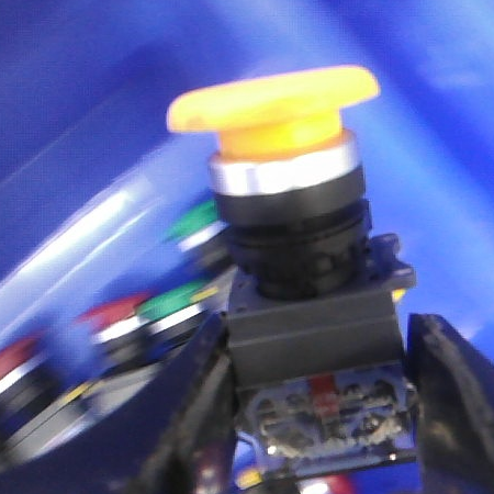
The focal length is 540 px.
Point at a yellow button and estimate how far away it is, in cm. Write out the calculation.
Position in the image: (283, 115)
Edge pixels: (268, 77), (281, 157)
Size in the image = √((281 - 268)² + (157 - 77)²) = 81 px
Real size ≈ 1.4 cm
Distance = focal length × real size / size in the image = 540 × 1.4 / 81 = 9.3 cm
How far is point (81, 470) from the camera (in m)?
0.063
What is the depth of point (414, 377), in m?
0.111
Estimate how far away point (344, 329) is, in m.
0.105
